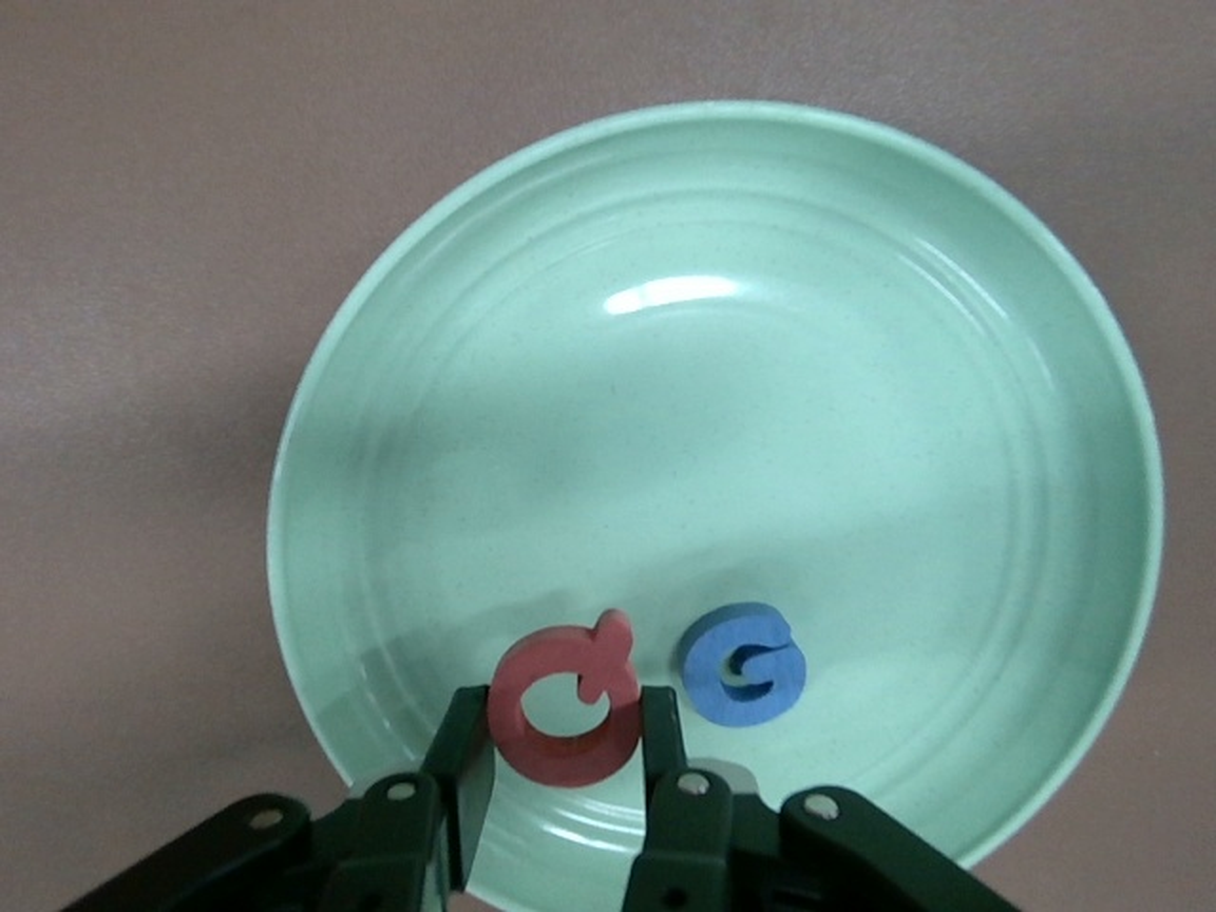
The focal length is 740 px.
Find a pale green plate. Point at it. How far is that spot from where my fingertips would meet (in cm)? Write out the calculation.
Where the fingertips would meet: pixel (563, 726), depth ≈ 16.4 cm
Pale green plate: pixel (707, 356), depth ≈ 17.4 cm
Forward = object depth − fingertip depth = 17.4 − 16.4 = 1.0 cm
Right of the fingertips ≈ 3.3 cm
Down from the fingertips ≈ -8.4 cm
Distance = √(forward² + right² + down²) = √(1.0² + 3.3² + (-8.4)²) = 9.1 cm
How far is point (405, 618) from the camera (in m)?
0.183
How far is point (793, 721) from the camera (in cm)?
19.5
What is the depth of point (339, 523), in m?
0.169
